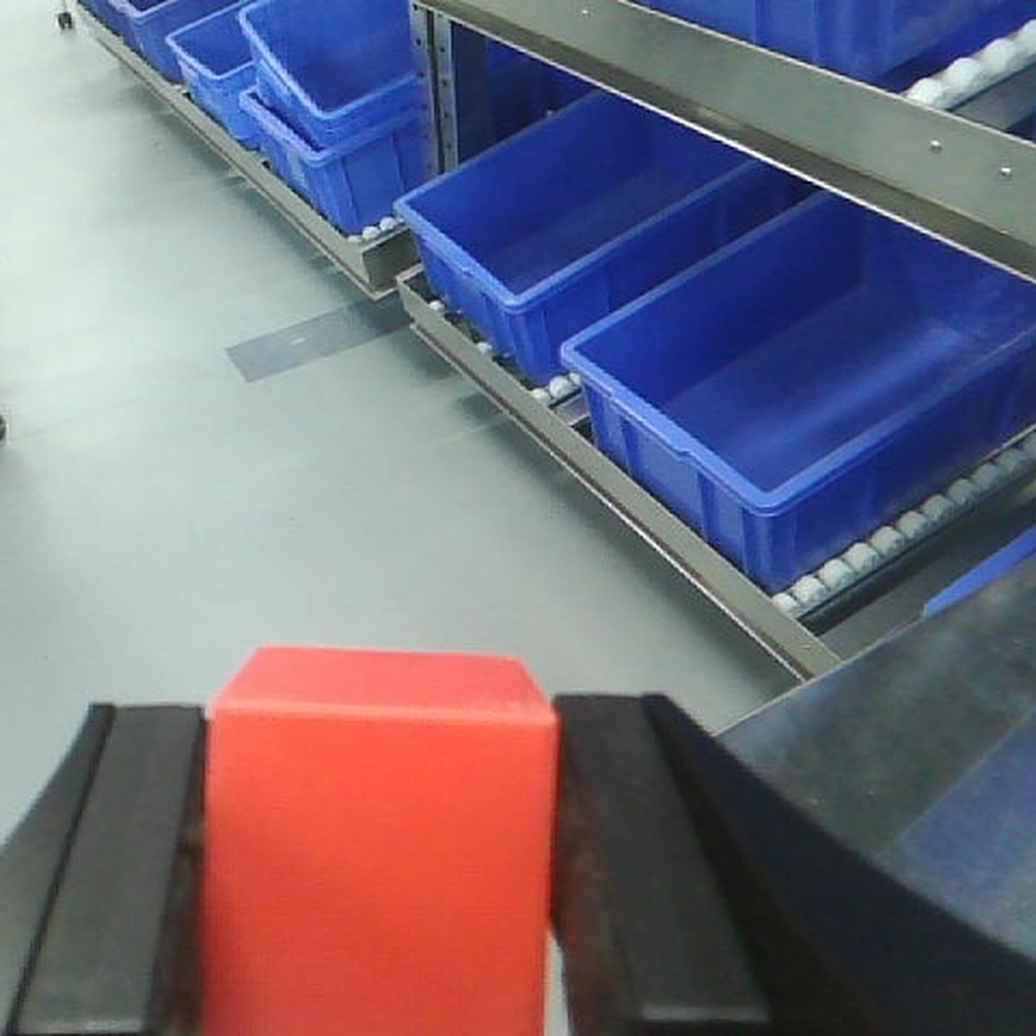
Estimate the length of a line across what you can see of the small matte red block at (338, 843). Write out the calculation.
Real size ≈ 3.2 cm
Edge pixels: (206, 840), (549, 849)
Apparent size = sqrt((549 - 206)^2 + (849 - 840)^2) = 343 px
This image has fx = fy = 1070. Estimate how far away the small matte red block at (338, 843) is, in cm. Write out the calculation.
Distance from the camera = focal length * real size / apparent size = 1070 * 3.2 / 343 = 10.0 cm
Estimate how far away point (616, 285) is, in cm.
134.6
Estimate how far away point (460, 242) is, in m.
1.564
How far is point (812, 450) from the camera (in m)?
1.186
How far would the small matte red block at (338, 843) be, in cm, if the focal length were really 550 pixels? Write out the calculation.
Distance from the camera = focal length * real size / apparent size = 550 * 3.2 / 343 = 5.1 cm
